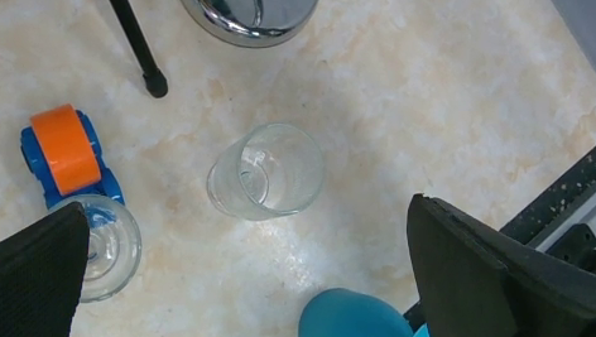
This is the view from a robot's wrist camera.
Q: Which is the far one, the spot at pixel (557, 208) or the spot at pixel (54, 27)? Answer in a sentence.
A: Of the spot at pixel (557, 208) and the spot at pixel (54, 27), the more remote from the camera is the spot at pixel (557, 208).
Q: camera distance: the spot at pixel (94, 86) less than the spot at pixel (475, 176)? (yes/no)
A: yes
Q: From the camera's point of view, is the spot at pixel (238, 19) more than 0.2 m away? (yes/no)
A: yes
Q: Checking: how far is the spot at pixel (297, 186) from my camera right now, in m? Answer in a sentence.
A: The distance between the lens and the spot at pixel (297, 186) is 0.40 m.
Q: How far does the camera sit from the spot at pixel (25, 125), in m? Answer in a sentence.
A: The depth at the spot at pixel (25, 125) is 0.43 m.
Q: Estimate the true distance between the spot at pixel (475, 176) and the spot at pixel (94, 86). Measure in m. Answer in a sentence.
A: In the real scene, the spot at pixel (475, 176) and the spot at pixel (94, 86) are separated by 0.40 m, point to point.
